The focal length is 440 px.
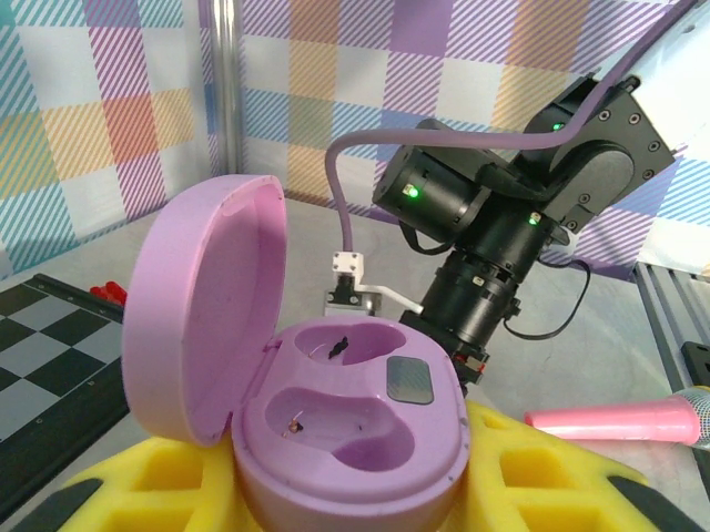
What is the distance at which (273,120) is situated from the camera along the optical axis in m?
0.81

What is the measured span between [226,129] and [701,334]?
0.79 m

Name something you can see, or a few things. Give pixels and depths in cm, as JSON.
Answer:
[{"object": "lilac case", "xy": [366, 444], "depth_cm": 7.2}]

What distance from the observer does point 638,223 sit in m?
0.65

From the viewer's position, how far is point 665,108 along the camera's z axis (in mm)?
245

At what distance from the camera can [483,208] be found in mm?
310

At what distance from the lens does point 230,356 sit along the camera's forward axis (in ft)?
0.28

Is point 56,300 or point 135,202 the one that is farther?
point 135,202

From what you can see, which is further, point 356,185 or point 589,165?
point 356,185

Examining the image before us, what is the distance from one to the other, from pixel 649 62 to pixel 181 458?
300 millimetres

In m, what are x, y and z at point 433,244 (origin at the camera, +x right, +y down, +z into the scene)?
(0.127, -0.035, 0.655)

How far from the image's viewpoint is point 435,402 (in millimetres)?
74

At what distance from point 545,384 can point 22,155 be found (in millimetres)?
628

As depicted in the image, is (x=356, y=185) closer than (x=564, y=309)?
No

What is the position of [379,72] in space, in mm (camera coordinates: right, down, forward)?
(50, -314, 698)

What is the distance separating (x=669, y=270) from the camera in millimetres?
660

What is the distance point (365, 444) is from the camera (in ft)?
0.23

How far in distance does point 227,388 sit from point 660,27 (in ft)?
1.02
